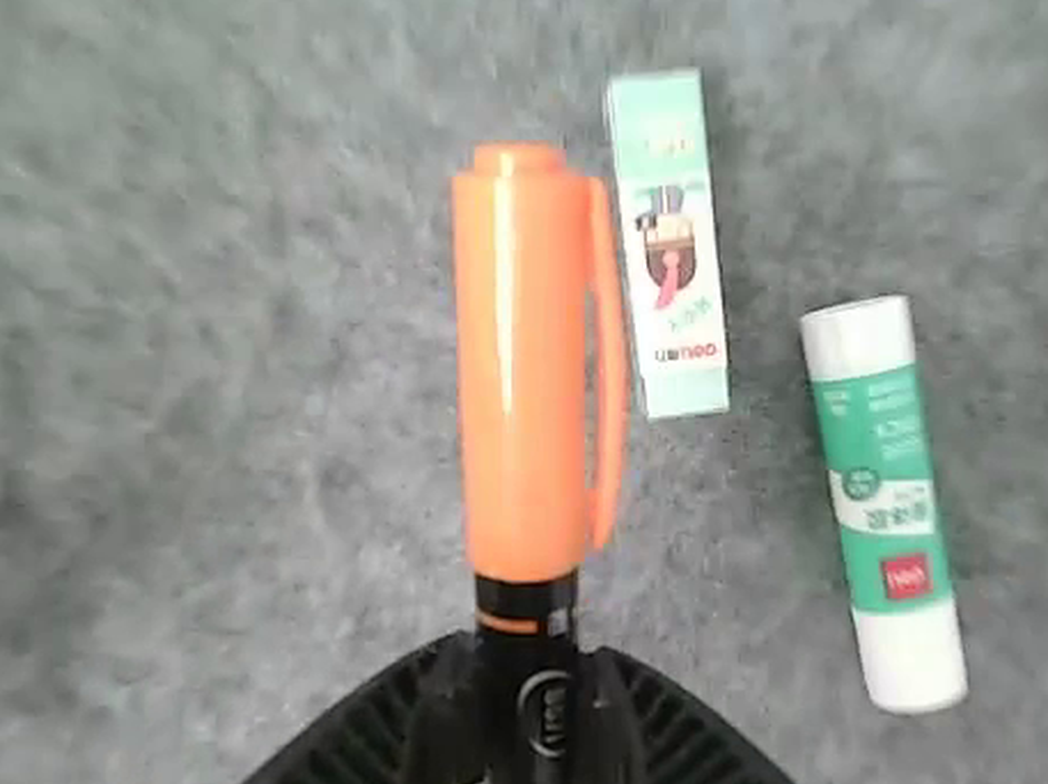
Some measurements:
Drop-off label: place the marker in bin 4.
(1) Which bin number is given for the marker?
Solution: Bin 4.
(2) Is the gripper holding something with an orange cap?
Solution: Yes, the gripper is holding a black marker with an orange cap.
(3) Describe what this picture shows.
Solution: A black gripper holds an orange-capped marker over a grey surface, with a small light green and white box and a green and white glue stick lying to the right.
(4) What is the distance between the camera and the marker at pixel (533, 393)? (Unit: centimetres)
Solution: I'd estimate 11.2 cm.
